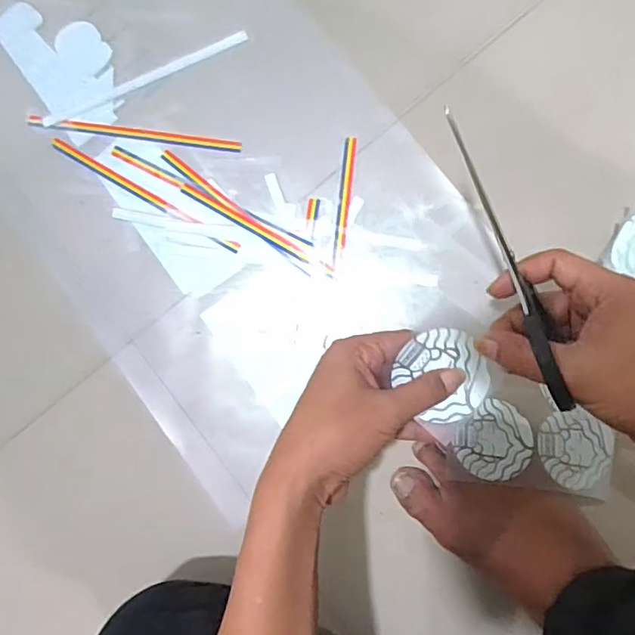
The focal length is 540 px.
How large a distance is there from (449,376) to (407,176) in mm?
210

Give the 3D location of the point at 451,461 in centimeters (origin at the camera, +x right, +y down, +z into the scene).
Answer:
(11.4, 12.2, 45.9)

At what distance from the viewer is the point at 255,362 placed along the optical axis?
51.9 centimetres

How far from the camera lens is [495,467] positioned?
18.03 inches

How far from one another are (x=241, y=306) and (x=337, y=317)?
93mm

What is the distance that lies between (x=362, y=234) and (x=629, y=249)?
0.224 meters

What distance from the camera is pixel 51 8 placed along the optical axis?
1.796 ft

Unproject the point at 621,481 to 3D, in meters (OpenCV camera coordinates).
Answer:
(0.270, 0.146, 0.482)

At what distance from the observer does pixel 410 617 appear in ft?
1.609

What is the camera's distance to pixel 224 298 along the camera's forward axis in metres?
0.523

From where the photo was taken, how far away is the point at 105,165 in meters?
0.534

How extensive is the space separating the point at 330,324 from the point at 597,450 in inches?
10.07

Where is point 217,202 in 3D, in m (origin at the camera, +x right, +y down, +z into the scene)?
(-0.097, -0.111, 0.522)

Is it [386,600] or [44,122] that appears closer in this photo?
[386,600]

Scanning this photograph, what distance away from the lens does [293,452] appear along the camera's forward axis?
0.335 meters

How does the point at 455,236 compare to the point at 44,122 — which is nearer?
the point at 455,236

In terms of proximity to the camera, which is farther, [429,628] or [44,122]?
[44,122]

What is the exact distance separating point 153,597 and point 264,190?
361 mm

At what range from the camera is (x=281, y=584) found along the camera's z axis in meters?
0.312

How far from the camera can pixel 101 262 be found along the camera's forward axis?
525 mm

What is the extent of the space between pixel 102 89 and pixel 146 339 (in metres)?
0.254
